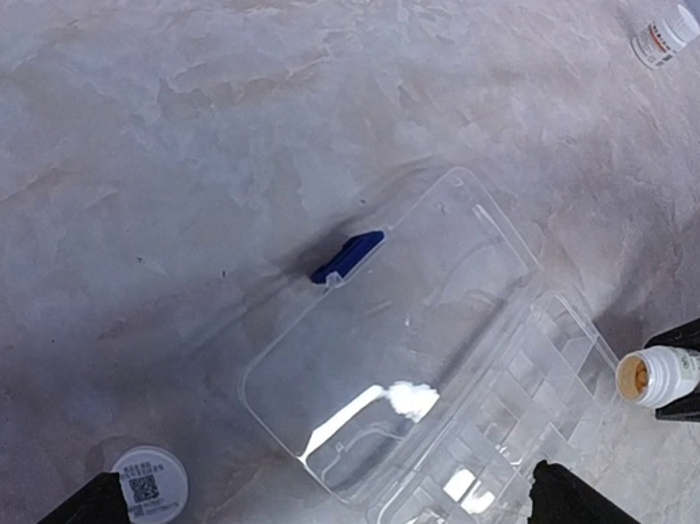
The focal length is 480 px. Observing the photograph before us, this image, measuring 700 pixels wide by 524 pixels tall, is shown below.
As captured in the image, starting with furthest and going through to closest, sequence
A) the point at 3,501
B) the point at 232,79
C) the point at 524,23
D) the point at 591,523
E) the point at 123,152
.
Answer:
the point at 524,23
the point at 232,79
the point at 123,152
the point at 3,501
the point at 591,523

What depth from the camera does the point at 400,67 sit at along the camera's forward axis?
0.224 m

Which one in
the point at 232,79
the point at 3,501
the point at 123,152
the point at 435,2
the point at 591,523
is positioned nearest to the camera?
the point at 591,523

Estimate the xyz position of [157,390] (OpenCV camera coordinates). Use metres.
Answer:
(-0.064, 0.043, 0.147)

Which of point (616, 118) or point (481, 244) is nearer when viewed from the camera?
point (481, 244)

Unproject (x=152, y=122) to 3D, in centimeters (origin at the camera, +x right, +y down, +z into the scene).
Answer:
(-7.7, -5.5, 17.2)

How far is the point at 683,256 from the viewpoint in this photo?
0.271m

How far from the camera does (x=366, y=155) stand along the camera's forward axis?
20.1 centimetres

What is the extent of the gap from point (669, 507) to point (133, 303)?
0.300m

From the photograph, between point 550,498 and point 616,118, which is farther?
point 616,118

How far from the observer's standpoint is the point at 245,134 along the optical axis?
0.605ft

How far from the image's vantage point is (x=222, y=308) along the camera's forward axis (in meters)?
0.163

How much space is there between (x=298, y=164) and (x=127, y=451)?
0.411 ft

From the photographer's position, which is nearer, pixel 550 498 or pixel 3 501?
pixel 550 498

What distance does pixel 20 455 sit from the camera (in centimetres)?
12.4

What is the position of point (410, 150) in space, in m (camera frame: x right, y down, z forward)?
(0.028, -0.050, 0.210)

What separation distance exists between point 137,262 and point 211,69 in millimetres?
90

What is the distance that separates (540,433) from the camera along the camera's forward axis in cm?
19.4

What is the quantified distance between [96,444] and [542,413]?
18.1 cm

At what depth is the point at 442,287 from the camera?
19.5cm

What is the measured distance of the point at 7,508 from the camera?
0.116 m

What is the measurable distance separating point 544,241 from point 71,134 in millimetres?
218

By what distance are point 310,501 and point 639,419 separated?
183mm
